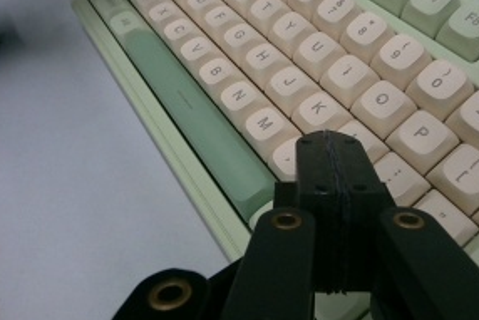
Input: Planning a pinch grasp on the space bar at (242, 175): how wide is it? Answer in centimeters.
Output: The space bar at (242, 175) is approximately 1.7 centimetres in width.
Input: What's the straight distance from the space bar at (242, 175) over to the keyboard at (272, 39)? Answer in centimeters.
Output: The space bar at (242, 175) and the keyboard at (272, 39) are 6.8 centimetres apart.
